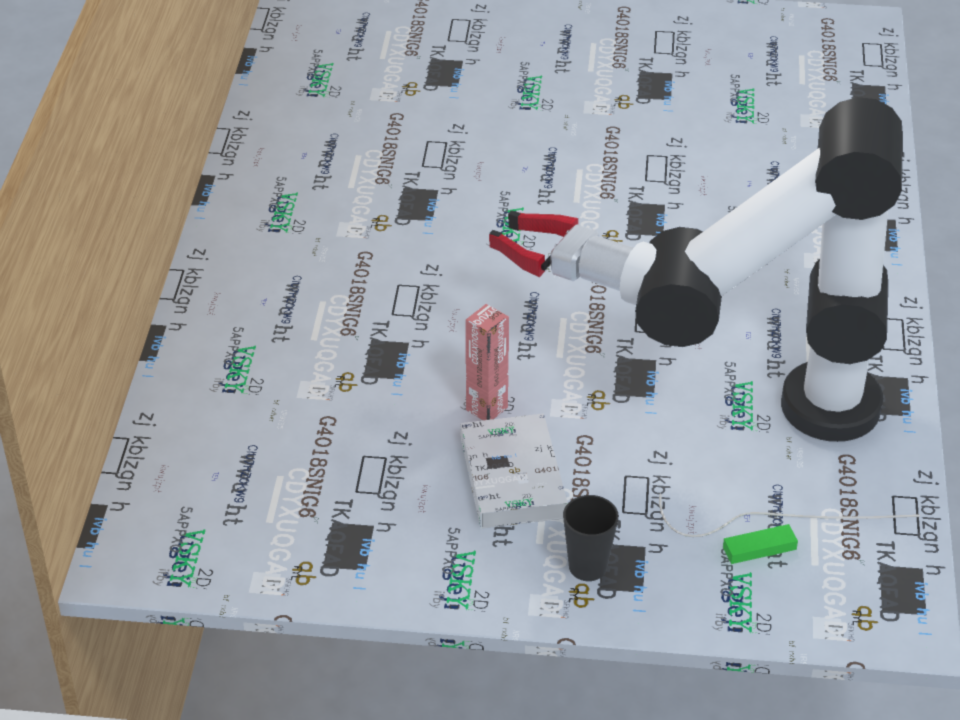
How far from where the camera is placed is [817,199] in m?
2.536

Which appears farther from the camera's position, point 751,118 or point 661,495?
point 751,118

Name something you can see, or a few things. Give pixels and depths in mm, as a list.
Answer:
- cup (589, 535): 2550 mm
- book (513, 471): 2731 mm

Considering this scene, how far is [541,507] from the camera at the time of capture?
2.689m

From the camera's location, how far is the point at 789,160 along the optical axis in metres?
3.296

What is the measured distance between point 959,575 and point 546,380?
1136 millimetres

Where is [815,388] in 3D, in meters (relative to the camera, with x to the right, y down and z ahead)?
(0.476, 0.040, 2.803)

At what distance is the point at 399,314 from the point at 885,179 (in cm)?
83.3

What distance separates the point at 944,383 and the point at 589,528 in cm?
160.4

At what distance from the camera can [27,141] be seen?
7.807 feet

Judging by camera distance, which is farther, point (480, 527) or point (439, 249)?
point (439, 249)

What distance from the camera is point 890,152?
249.8 cm

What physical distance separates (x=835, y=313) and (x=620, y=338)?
16.17 inches

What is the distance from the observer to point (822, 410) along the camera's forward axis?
2814 millimetres

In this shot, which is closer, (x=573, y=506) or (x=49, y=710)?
(x=573, y=506)

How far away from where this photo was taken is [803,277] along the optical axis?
3.078 metres

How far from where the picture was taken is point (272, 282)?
3.069 meters

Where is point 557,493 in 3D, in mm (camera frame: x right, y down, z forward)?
(106, 183, 2701)
